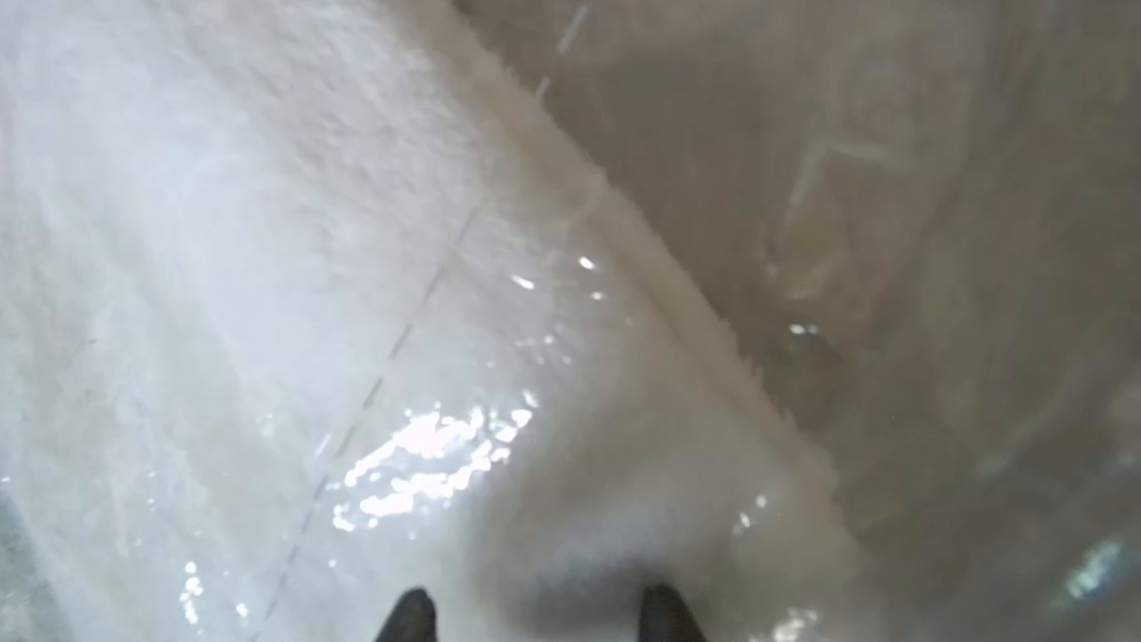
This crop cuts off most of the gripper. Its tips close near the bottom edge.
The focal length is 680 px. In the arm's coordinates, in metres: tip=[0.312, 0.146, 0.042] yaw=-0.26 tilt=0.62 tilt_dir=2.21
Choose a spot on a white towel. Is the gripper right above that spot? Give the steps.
White towel: pixel (251, 164)
Spot straight below the gripper: (536, 627)
Gap right in the image: about -0.038 m
Gap up in the image: about 0.060 m
Image right, in the arm's axes = (cos(yaw), sin(yaw)) = (cos(-0.26), sin(-0.26)) = (0.966, -0.257)
Image up, in the arm's axes = (-sin(yaw), cos(yaw)) = (0.257, 0.966)
Move = gap right * image right + gap up * image up = -0.038 * (0.966, -0.257) + 0.060 * (0.257, 0.966) = (-0.021, 0.068) m
Goal = tip + move = (0.312, 0.146) + (-0.021, 0.068) = (0.291, 0.214) m
Length of the move = sqrt((-0.021)^2 + 0.068^2) = 0.071 m
Lined up (within 0.02 m)? 0.071 >= 0.02, so no
